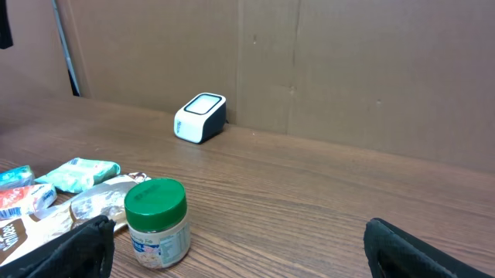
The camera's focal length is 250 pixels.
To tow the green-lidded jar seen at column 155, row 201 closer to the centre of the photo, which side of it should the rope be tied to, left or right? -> right
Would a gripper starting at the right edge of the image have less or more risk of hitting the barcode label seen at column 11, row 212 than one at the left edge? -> less
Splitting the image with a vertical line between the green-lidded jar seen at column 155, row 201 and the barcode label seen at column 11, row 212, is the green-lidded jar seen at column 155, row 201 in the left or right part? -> right
